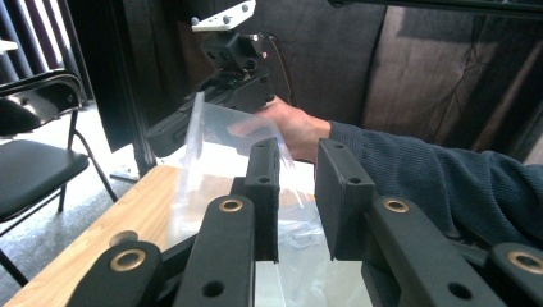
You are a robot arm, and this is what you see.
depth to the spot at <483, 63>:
109.1 centimeters
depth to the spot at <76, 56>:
205.6 centimeters
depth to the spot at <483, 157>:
35.5 centimeters
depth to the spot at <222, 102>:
25.1 centimeters
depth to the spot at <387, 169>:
34.0 centimeters
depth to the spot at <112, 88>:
135.8 centimeters
